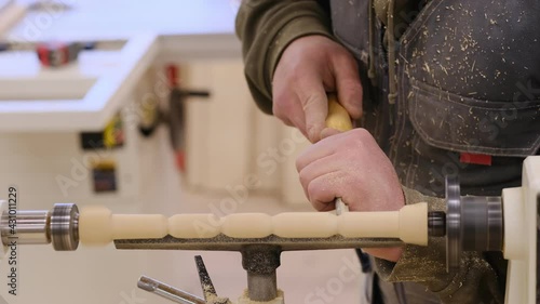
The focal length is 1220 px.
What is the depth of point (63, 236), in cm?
110.4
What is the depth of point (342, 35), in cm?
149.6
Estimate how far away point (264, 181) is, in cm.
337.5
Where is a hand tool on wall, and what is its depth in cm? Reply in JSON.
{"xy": [172, 115], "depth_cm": 297.3}
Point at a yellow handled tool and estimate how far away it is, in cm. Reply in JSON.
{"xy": [341, 126], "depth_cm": 138.4}
